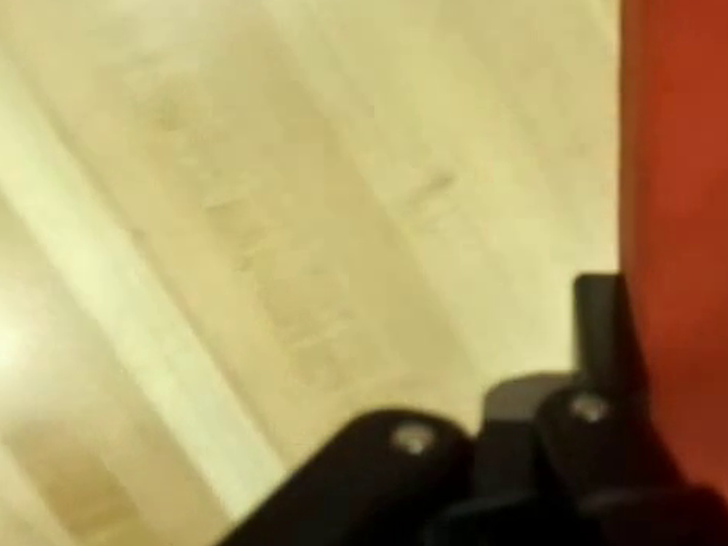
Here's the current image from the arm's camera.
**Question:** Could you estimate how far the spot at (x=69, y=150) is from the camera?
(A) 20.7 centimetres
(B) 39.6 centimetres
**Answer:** B

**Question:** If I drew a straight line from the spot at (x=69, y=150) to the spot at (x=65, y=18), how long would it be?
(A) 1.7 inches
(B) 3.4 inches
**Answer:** A

